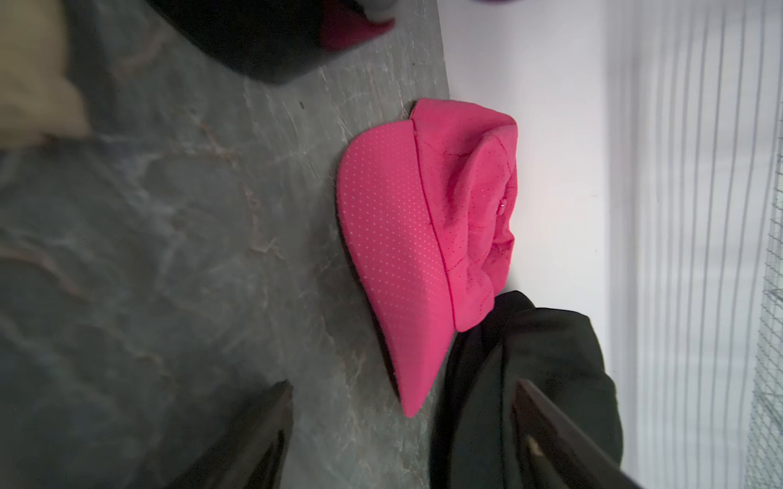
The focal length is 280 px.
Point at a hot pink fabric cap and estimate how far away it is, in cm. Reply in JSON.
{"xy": [428, 172], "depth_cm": 18.2}
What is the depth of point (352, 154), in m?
0.140
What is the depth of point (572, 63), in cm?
30.7
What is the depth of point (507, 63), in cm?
32.8
